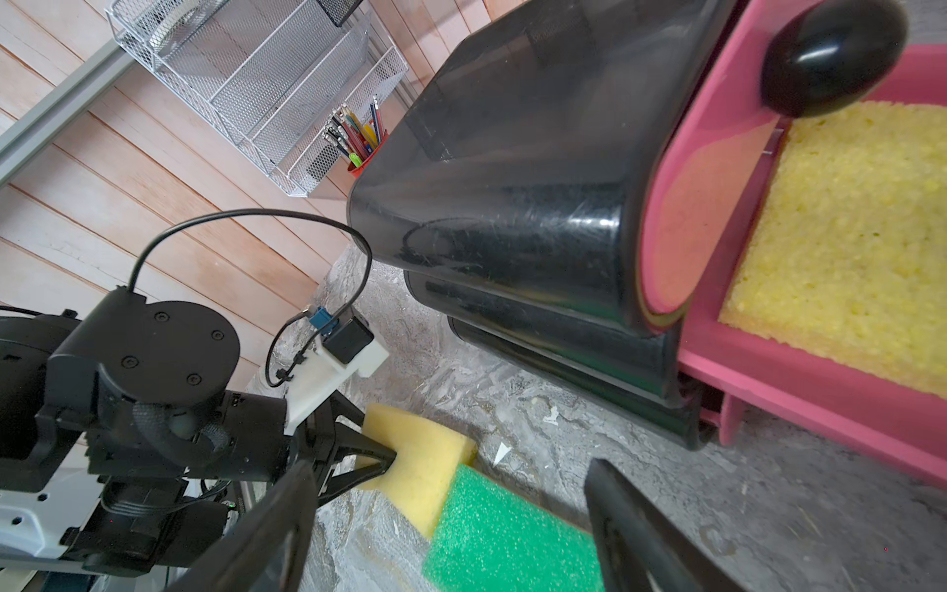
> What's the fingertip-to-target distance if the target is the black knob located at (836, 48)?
approx. 6.3 in
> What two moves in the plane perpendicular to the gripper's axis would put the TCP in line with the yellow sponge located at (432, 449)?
left by 0.8 in, down by 5.7 in
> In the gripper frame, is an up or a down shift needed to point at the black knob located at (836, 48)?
up
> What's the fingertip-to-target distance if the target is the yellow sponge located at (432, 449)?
approx. 7.7 in
